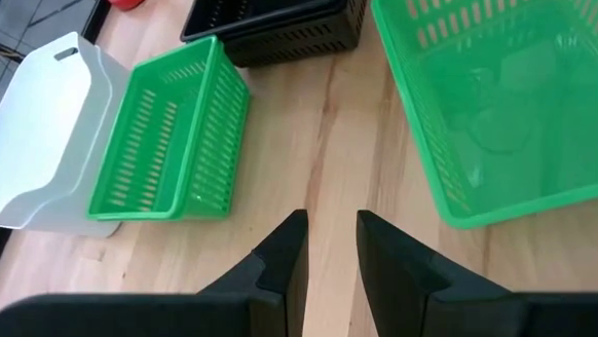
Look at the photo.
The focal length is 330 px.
### distance pixel (506, 234) and pixel (293, 207)
I need it in centimeters.
Estimated: 14.2 cm.

### Estimate, in the real 3D scene, the distance from pixel (160, 208) to pixel (544, 237). I need it in centimeters.
Around 30.3 cm.

### How far into the scene is pixel (253, 70), counting from the camera in centimeters?
Maybe 33.8 cm.

